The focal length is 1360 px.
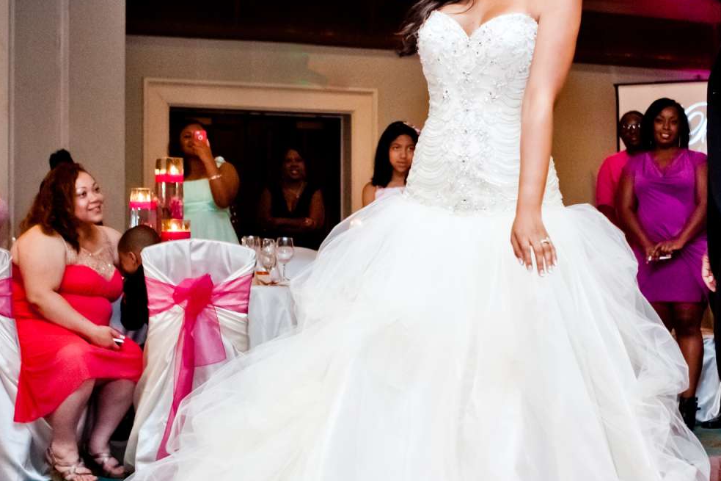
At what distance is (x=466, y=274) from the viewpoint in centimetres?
277

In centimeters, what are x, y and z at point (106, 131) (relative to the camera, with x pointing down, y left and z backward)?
(-68, 158, -881)

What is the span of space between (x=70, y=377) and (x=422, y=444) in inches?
107

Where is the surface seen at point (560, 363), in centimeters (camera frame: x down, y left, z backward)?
(24, -39, -266)

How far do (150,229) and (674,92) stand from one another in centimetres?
700

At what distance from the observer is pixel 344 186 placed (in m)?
11.7

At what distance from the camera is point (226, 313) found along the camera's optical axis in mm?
5349

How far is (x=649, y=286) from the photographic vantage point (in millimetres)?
6708

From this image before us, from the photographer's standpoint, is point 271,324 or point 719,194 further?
point 271,324

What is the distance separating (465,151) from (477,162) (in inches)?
1.4

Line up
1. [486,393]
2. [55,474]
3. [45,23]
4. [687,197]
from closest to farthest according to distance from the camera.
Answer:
[486,393]
[55,474]
[687,197]
[45,23]

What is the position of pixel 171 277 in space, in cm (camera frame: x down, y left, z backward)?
(14, 71, -529)

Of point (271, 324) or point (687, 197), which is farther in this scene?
point (687, 197)

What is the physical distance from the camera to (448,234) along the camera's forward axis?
2.84 metres

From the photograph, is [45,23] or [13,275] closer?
[13,275]

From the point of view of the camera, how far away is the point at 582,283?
2.79 m

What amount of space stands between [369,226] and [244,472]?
60 cm

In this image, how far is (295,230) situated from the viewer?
11.3 m

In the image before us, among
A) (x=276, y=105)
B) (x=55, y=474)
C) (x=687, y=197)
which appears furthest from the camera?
(x=276, y=105)

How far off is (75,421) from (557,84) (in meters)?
2.98

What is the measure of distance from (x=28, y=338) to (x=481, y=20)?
2799mm

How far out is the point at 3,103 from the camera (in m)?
8.62

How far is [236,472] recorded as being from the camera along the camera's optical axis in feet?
8.78
